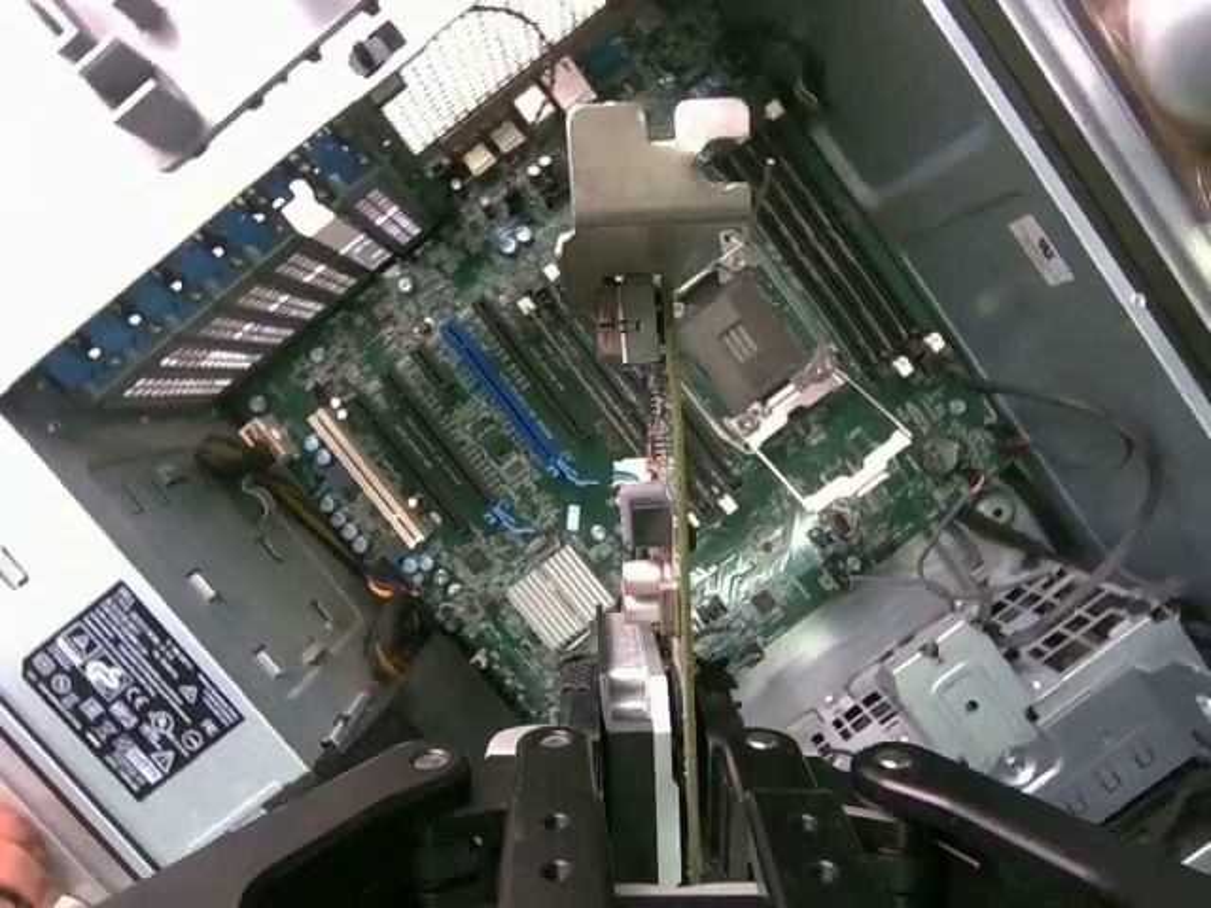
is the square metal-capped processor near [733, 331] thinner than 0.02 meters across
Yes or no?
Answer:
No
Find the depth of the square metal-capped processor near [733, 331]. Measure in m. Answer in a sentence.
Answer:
It's roughly 0.390 meters from the lens.
